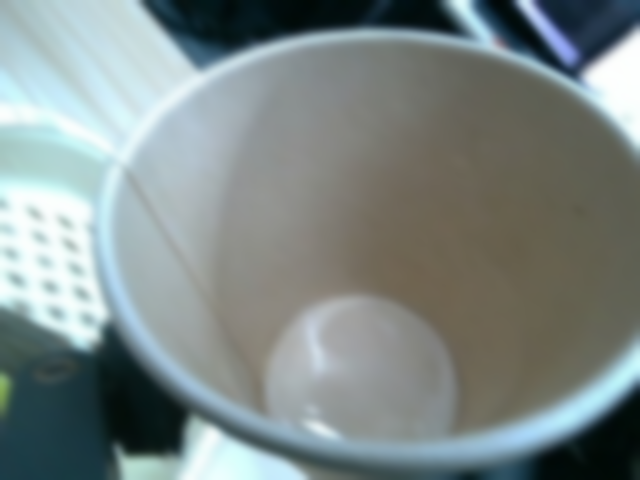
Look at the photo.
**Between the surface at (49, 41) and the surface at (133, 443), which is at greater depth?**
surface at (49, 41)

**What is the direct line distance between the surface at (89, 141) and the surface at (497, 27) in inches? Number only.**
64.3

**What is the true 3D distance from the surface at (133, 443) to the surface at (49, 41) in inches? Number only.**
15.5

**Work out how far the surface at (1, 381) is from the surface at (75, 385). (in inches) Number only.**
3.7

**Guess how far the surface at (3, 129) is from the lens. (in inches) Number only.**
6.2

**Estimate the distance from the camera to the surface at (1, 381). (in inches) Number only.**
5.1

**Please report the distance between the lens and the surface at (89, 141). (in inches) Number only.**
7.1

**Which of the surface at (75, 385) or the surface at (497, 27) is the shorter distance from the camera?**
surface at (75, 385)

